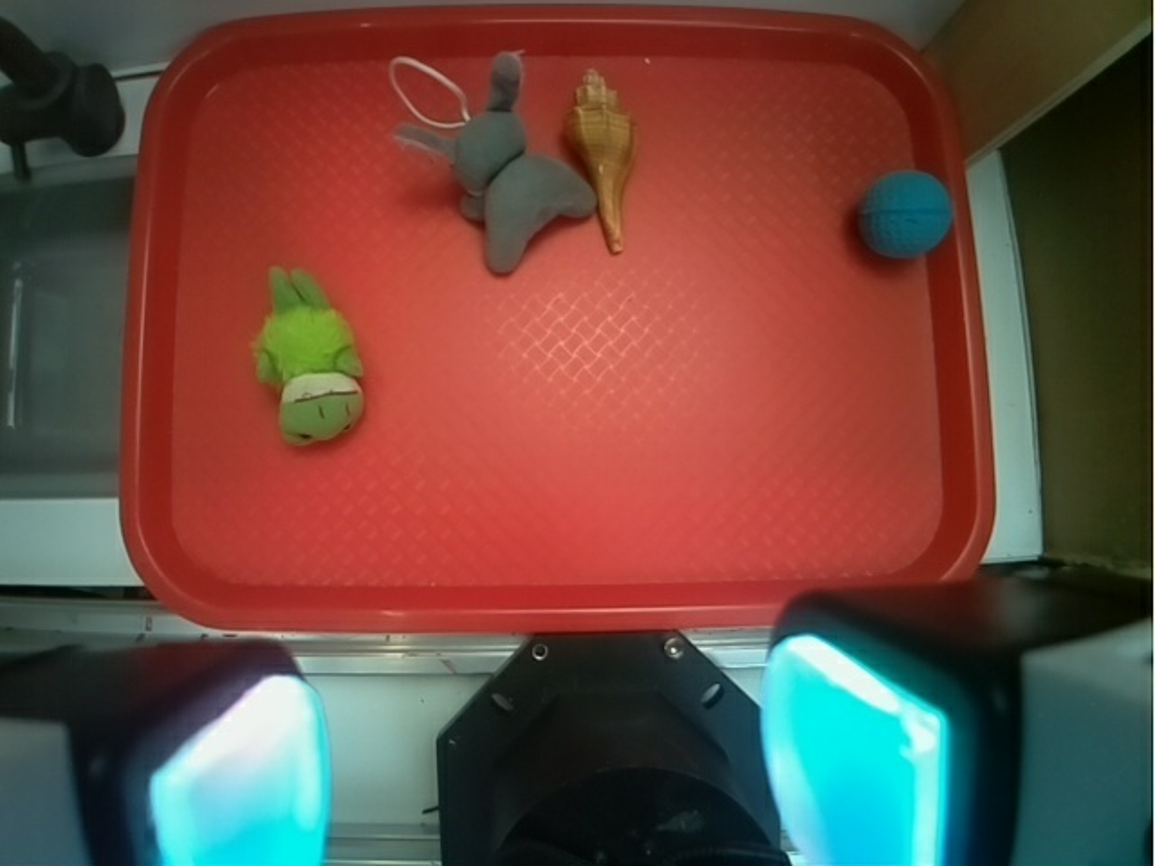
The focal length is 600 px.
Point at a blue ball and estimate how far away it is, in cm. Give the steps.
Pixel: (905, 213)
Edge pixels: (858, 214), (953, 214)
Size in the image = 953 − 858 = 95 px
True size ≈ 4.0 cm
Distance = focal length × true size ÷ size in the image = 600 × 4.0 ÷ 95 = 25.3 cm
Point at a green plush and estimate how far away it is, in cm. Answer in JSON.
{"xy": [311, 368], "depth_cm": 24.8}
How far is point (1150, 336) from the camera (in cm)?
21.7
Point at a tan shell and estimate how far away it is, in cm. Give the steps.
Pixel: (603, 152)
Edge pixels: (583, 169), (634, 149)
Size in the image = √((634 − 583)² + (169 − 149)²) = 55 px
True size ≈ 2.5 cm
Distance = focal length × true size ÷ size in the image = 600 × 2.5 ÷ 55 = 27.3 cm
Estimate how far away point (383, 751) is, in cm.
26.4
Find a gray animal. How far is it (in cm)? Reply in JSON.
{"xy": [504, 179], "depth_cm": 25.2}
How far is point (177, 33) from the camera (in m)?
0.278
